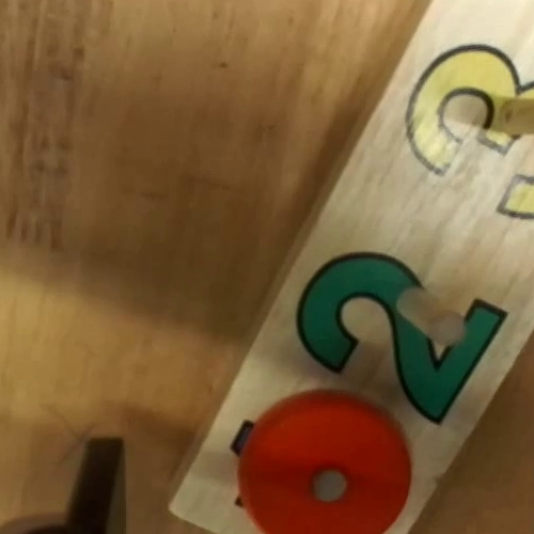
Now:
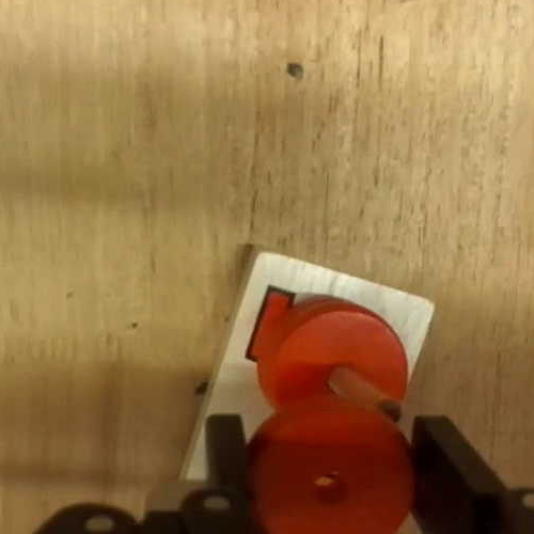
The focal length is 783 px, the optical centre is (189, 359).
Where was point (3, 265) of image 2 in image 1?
out of view
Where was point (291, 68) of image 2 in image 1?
out of view
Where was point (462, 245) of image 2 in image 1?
out of view
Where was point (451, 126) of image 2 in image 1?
out of view
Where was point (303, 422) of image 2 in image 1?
moved
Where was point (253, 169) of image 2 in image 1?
out of view
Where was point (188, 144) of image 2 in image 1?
out of view
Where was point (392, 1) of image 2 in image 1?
out of view
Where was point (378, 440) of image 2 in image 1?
moved
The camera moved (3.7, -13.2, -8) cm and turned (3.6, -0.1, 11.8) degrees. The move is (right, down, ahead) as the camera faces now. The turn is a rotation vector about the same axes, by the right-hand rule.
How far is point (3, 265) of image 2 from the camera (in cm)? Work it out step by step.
Same point in image 1: out of view, so can't triangulate
Depth by eye ≈ 21.8 cm
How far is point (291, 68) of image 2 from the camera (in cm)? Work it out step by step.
Same point in image 1: out of view, so can't triangulate
Depth by eye ≈ 21.2 cm
